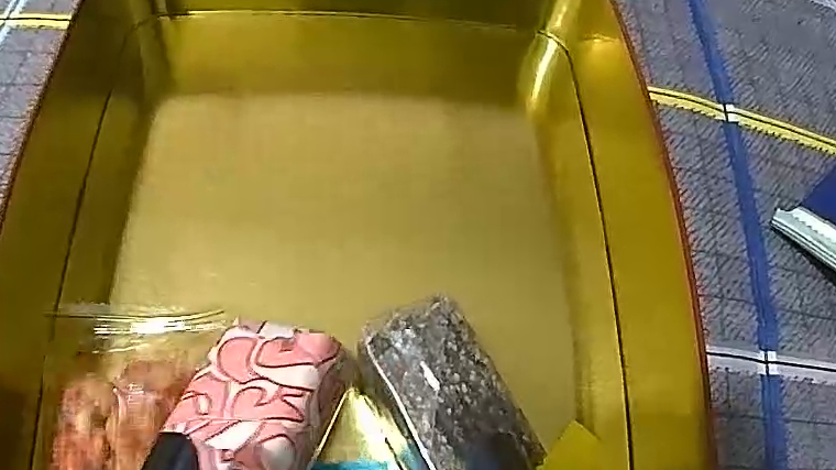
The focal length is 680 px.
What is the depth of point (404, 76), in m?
0.243
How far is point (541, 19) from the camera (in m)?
0.243
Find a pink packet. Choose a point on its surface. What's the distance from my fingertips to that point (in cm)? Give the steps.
Where the fingertips would meet: pixel (336, 452), depth ≈ 13.1 cm
Pink packet: pixel (257, 410), depth ≈ 15.4 cm
Forward = object depth - fingertip depth = 15.4 - 13.1 = 2.3 cm
Right of the fingertips ≈ -1.8 cm
Down from the fingertips ≈ -0.4 cm
Distance = sqrt(forward^2 + right^2 + down^2) = sqrt(2.3^2 + (-1.8)^2 + (-0.4)^2) = 2.9 cm
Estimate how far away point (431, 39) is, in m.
0.251
